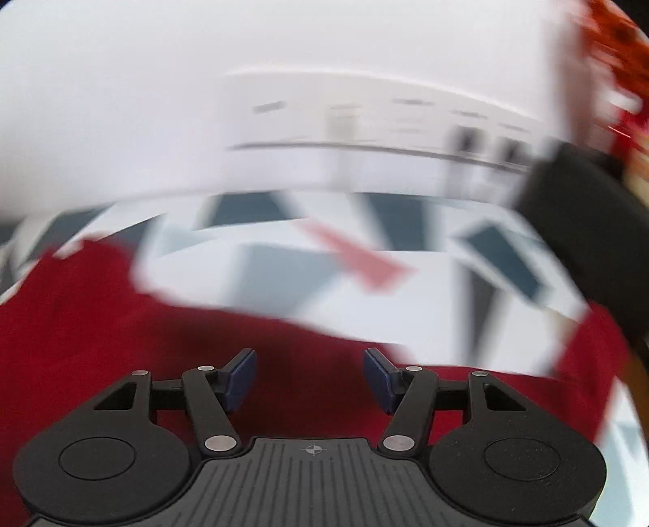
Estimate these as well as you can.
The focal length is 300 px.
the spot at (267, 164) range from camera:
0.367 m.
distance between the spot at (519, 157) and the spot at (267, 164):
0.394 m.
the spot at (309, 61) depth beyond the spot at (515, 305):
0.040 m.
measured depth of the spot at (344, 315):
0.223 m.
the spot at (519, 157) range from camera:
0.367 m.
real distance the spot at (344, 315) to the spot at (309, 61):
0.282 m.
nearer to lens (the spot at (299, 235) / the spot at (492, 403)):
The spot at (492, 403).
straight-line distance the spot at (492, 403) to the spot at (515, 305):
0.214 m.
